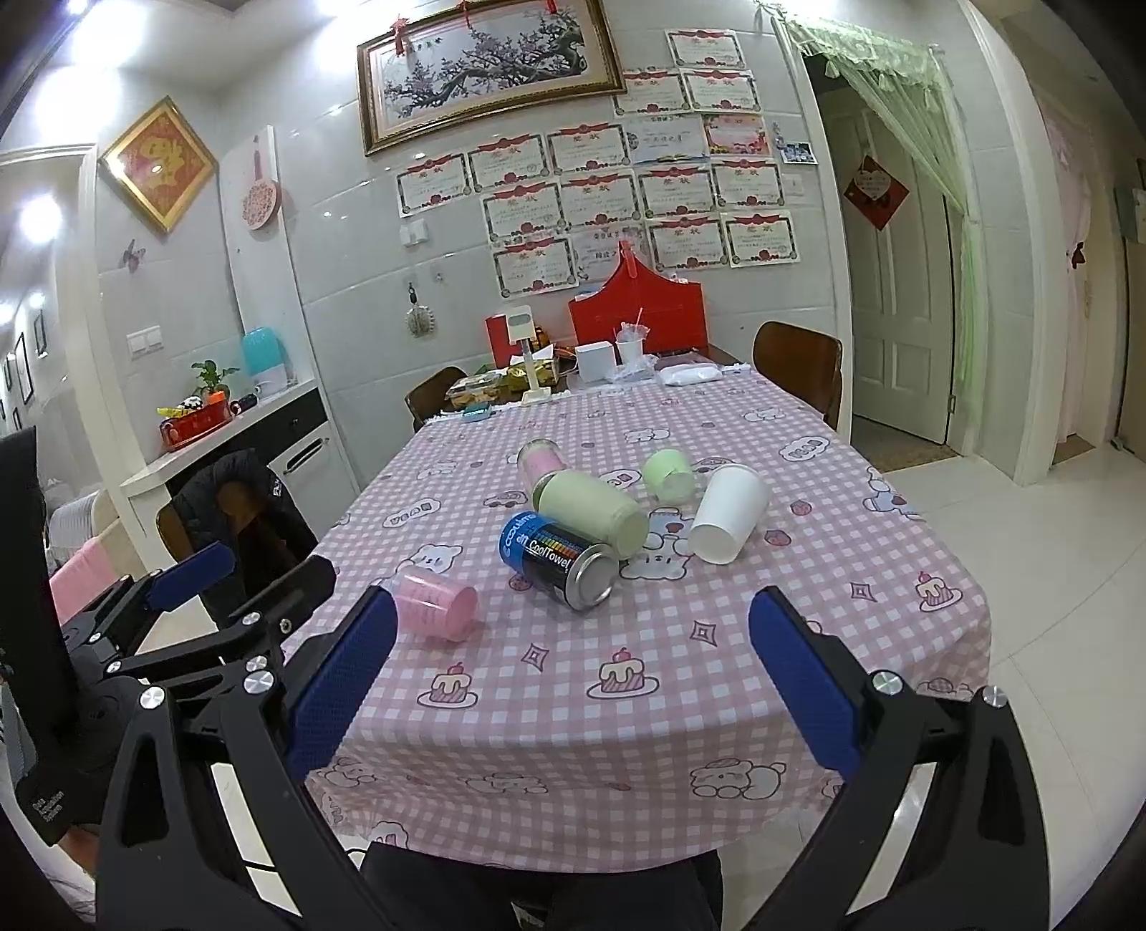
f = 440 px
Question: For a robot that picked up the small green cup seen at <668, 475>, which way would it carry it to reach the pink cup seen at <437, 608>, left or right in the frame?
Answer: left

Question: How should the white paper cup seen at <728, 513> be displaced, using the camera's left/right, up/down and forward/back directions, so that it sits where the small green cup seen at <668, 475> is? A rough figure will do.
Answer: 0.03 metres to the left, then 0.03 metres up, then 0.11 metres forward

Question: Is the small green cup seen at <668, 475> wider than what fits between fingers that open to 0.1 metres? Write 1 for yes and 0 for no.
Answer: 0

